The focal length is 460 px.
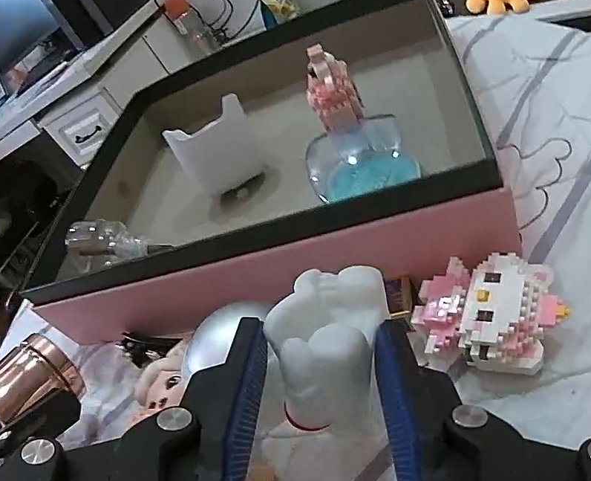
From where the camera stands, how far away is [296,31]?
1.122 feet

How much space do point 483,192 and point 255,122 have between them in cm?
24.4

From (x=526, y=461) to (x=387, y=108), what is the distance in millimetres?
262

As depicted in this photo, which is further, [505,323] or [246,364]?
[505,323]

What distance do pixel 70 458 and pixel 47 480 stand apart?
0.038 ft

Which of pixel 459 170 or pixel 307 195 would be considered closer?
pixel 459 170

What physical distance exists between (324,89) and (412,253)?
0.11 metres

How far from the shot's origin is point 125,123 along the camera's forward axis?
1.251 feet

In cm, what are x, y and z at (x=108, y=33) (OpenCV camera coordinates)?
(-54.1, -58.3, 113.6)

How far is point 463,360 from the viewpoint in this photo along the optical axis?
0.16 metres

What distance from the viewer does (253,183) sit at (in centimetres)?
30.3

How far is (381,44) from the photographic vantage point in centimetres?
33.5

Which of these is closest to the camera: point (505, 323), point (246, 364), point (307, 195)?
point (246, 364)

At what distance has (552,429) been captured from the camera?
5.10 inches

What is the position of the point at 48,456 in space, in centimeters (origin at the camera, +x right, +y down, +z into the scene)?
(-4.5, 3.9, 6.7)

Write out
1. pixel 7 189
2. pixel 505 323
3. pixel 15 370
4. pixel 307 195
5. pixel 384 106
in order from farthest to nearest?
pixel 7 189, pixel 384 106, pixel 307 195, pixel 15 370, pixel 505 323

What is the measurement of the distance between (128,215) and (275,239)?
0.22 meters

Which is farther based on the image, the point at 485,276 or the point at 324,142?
the point at 324,142

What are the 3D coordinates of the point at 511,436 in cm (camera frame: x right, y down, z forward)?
(3.8, 3.5, 6.9)

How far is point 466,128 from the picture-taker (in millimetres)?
239

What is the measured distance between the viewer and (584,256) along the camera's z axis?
163mm

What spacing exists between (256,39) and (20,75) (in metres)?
1.87

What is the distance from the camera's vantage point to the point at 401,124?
0.27 m
